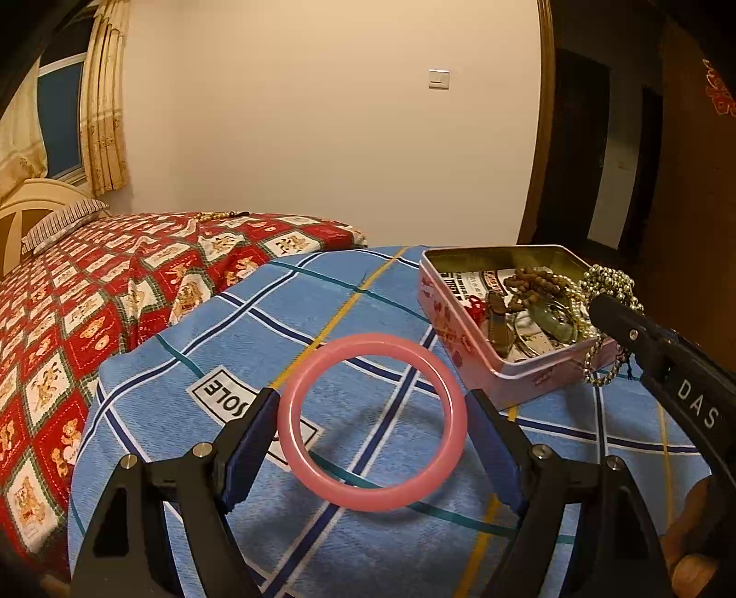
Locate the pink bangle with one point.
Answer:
[372, 416]

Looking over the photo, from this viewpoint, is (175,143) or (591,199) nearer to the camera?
(175,143)

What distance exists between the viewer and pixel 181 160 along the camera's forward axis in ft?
4.814

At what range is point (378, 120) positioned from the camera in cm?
105.8

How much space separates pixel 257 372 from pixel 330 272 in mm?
137

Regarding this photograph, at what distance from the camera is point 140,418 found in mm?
132

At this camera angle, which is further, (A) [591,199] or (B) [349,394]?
(A) [591,199]

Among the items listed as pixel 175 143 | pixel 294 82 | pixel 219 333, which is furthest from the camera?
pixel 175 143

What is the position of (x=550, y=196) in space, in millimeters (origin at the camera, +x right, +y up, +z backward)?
(1738, 1173, -2165)

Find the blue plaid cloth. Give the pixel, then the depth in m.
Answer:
(193, 349), 0.193 m

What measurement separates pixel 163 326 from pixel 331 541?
26.3 cm

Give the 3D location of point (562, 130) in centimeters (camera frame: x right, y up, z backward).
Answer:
(177.8, 174.2, -174.3)

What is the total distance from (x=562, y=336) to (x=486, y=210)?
1.115 meters

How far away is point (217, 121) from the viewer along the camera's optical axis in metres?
1.236

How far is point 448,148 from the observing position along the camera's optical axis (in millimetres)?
1046

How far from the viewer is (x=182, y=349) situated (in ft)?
0.625

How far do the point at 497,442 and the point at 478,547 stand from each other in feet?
0.269

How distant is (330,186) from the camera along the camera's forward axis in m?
1.326

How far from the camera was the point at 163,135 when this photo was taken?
1.362 meters
